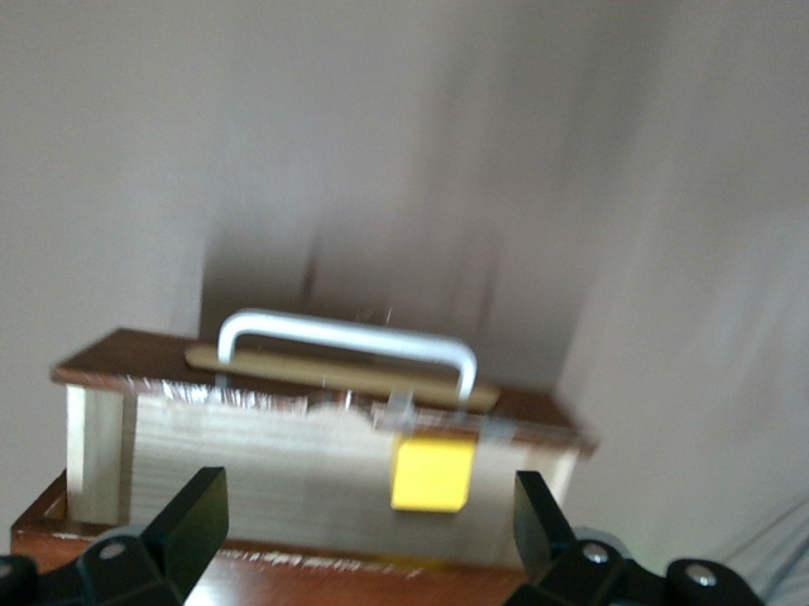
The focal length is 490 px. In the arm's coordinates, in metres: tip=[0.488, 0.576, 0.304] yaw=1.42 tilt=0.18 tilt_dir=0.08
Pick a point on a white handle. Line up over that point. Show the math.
White handle: pixel (360, 337)
Going straight down, the gripper lands at: (378, 276)
Gap right in the image ≈ -0.011 m
Gap up in the image ≈ -0.007 m
Image right, in the arm's axes = (cos(yaw), sin(yaw)) = (cos(1.42), sin(1.42)) = (0.150, 0.989)
Image up, in the arm's axes = (-sin(yaw), cos(yaw)) = (-0.989, 0.150)
Move = gap right × image right + gap up × image up = -0.011 × (0.150, 0.989) + (-0.007) × (-0.989, 0.150) = (0.005, -0.012) m
Goal = tip + move = (0.488, 0.576) + (0.005, -0.012) = (0.493, 0.564) m
Distance to move = √(0.005² + (-0.012)²) = 0.013 m
Lined up before the move (within 0.02 m)? 0.013 < 0.02, so yes
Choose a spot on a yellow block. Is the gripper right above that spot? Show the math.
Yellow block: pixel (431, 466)
Going straight down, the gripper lands at: (378, 276)
Gap right in the image ≈ 0.036 m
Gap up in the image ≈ -0.108 m
Image right, in the arm's axes = (cos(yaw), sin(yaw)) = (cos(1.42), sin(1.42)) = (0.150, 0.989)
Image up, in the arm's axes = (-sin(yaw), cos(yaw)) = (-0.989, 0.150)
Move = gap right × image right + gap up × image up = 0.036 × (0.150, 0.989) + (-0.108) × (-0.989, 0.150) = (0.112, 0.019) m
Goal = tip + move = (0.488, 0.576) + (0.112, 0.019) = (0.600, 0.595) m
Distance to move = √(0.112² + 0.019²) = 0.114 m
Lined up (within 0.02 m)? 0.114 ≥ 0.02, so no
